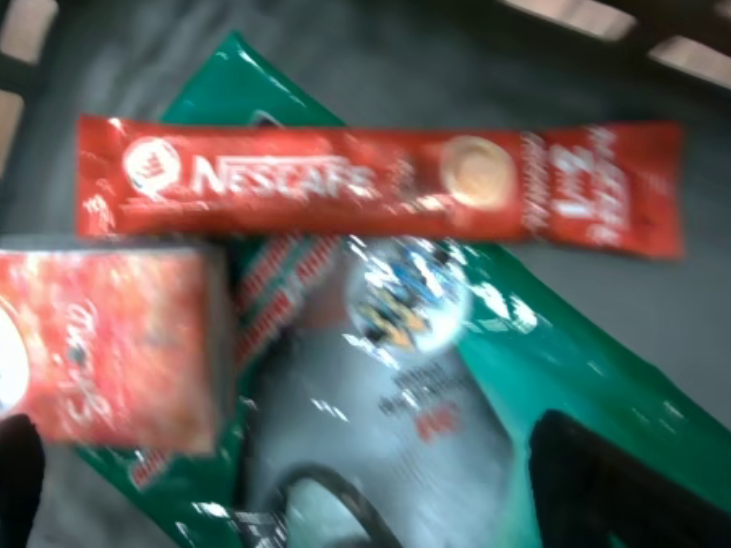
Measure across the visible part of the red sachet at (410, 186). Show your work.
Actual size ≈ 15.9 cm
Endpoints: (78, 184), (674, 189)
Apparent size = √((674 − 78)² + (189 − 184)²) = 596 px
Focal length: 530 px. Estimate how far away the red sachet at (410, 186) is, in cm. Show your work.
Depth = focal length × actual size / apparent size = 530 × 15.9 / 596 = 14.1 cm
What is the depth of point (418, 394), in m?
0.146
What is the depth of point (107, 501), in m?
0.180
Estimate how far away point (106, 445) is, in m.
0.136
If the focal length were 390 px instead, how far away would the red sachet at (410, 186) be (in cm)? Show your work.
Depth = focal length × actual size / apparent size = 390 × 15.9 / 596 = 10.4 cm
